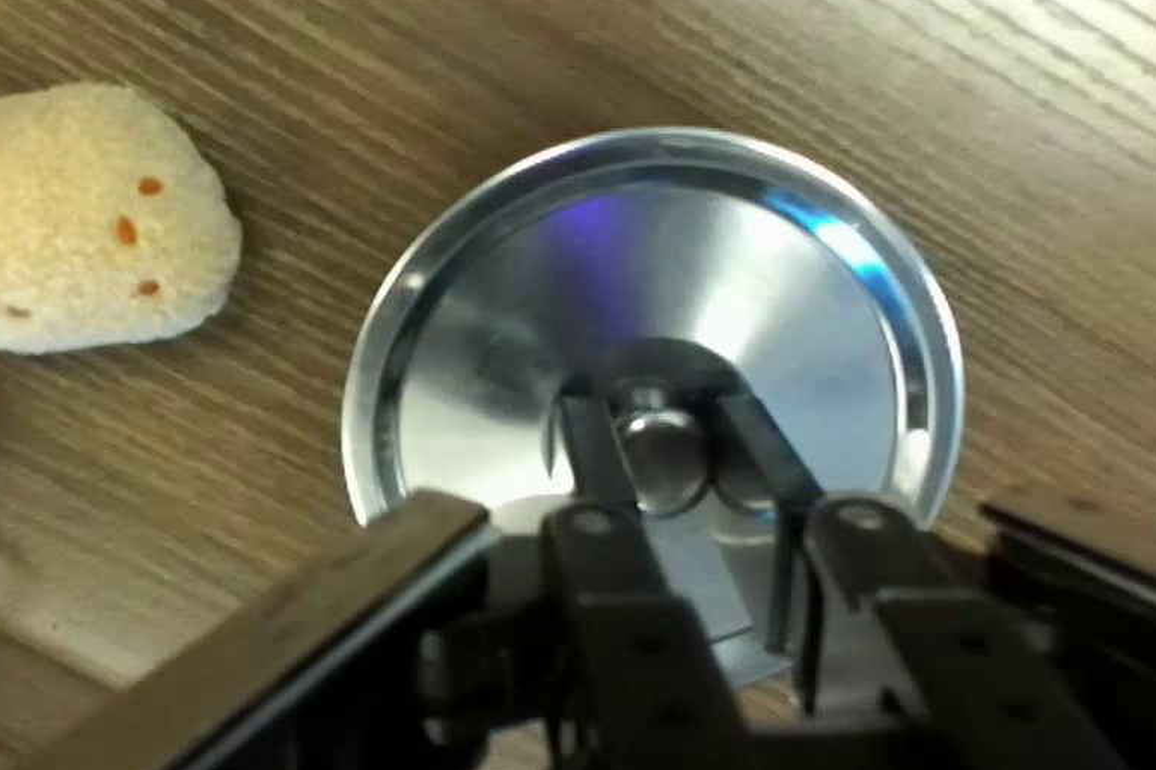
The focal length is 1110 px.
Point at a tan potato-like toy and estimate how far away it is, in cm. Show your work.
Location: (38, 225)
Opposite edges: (22, 93), (49, 351)
Size in pixels = √((49 − 22)² + (351 − 93)²) = 259 px
Real size ≈ 4.0 cm
Depth = focal length × real size ÷ size in pixels = 1110 × 4.0 ÷ 259 = 17.1 cm
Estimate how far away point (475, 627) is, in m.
0.11
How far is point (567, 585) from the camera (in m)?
0.11
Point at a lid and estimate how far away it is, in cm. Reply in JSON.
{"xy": [666, 259], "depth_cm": 18.2}
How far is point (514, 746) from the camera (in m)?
0.12
